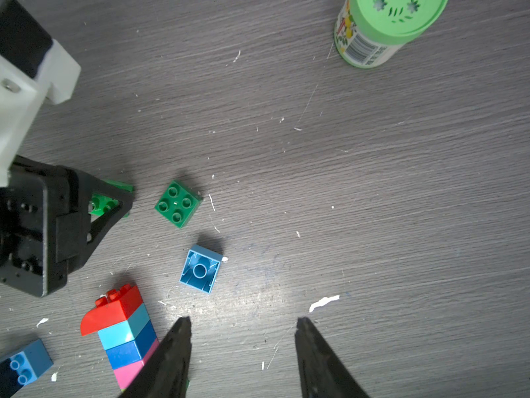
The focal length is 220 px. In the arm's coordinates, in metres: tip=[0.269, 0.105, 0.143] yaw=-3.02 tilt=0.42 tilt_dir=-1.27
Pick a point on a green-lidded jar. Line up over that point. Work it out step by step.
Green-lidded jar: at (375, 27)
Spot straight below the gripper: (259, 246)
Error right in the image ~ 0.086 m
Error up in the image ~ 0.168 m
Image right, in the arm's axes = (cos(yaw), sin(yaw)) = (cos(-3.02), sin(-3.02)) = (-0.993, -0.121)
Image up, in the arm's axes = (-sin(yaw), cos(yaw)) = (0.121, -0.993)
Move = error right * image right + error up * image up = 0.086 * (-0.993, -0.121) + 0.168 * (0.121, -0.993) = (-0.065, -0.177) m
Target = tip + move = (0.269, 0.105) + (-0.065, -0.177) = (0.204, -0.072) m
Distance to move = sqrt((-0.065)**2 + (-0.177)**2) = 0.189 m
Already lined up (within 0.02 m)? 0.189 >= 0.02, so no
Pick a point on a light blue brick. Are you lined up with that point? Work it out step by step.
Light blue brick: at (117, 335)
Spot straight below the gripper: (259, 246)
Error right in the image ~ -0.133 m
Error up in the image ~ -0.072 m
Image right, in the arm's axes = (cos(yaw), sin(yaw)) = (cos(-3.02), sin(-3.02)) = (-0.993, -0.121)
Image up, in the arm's axes = (-sin(yaw), cos(yaw)) = (0.121, -0.993)
Move = error right * image right + error up * image up = -0.133 * (-0.993, -0.121) + (-0.072) * (0.121, -0.993) = (0.123, 0.088) m
Target = tip + move = (0.269, 0.105) + (0.123, 0.088) = (0.392, 0.193) m
Distance to move = sqrt(0.123**2 + 0.088**2) = 0.151 m
Lined up (within 0.02 m)? 0.151 >= 0.02, so no
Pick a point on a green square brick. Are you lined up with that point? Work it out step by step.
Green square brick: at (178, 202)
Spot straight below the gripper: (259, 246)
Error right in the image ~ -0.077 m
Error up in the image ~ 0.044 m
Image right, in the arm's axes = (cos(yaw), sin(yaw)) = (cos(-3.02), sin(-3.02)) = (-0.993, -0.121)
Image up, in the arm's axes = (-sin(yaw), cos(yaw)) = (0.121, -0.993)
Move = error right * image right + error up * image up = -0.077 * (-0.993, -0.121) + 0.044 * (0.121, -0.993) = (0.082, -0.034) m
Target = tip + move = (0.269, 0.105) + (0.082, -0.034) = (0.351, 0.071) m
Distance to move = sqrt(0.082**2 + (-0.034)**2) = 0.089 m
Lined up (within 0.02 m)? 0.089 >= 0.02, so no
